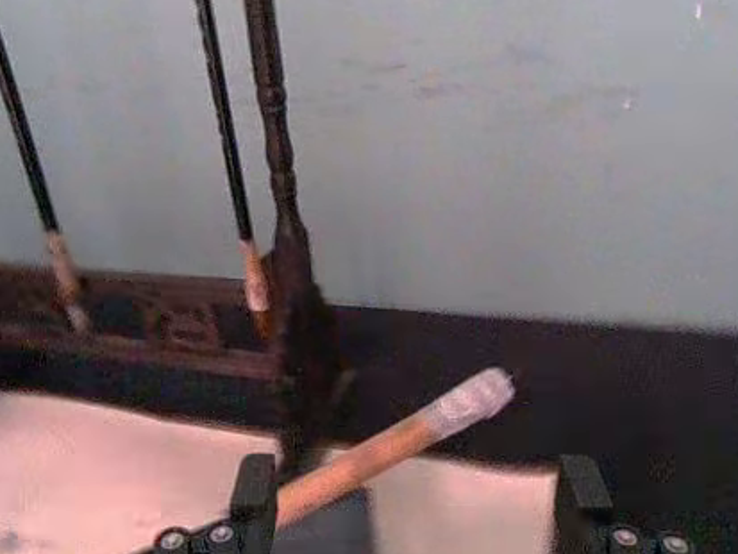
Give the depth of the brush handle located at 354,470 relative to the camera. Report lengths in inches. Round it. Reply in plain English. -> In camera coordinates, the brush handle located at 354,470 has a depth of 11 in.
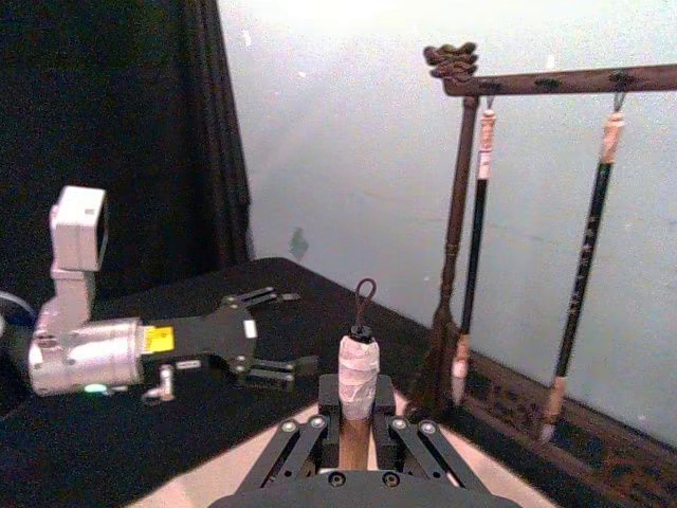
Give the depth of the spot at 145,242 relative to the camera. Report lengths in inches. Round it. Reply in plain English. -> In camera coordinates, the spot at 145,242 has a depth of 35 in.
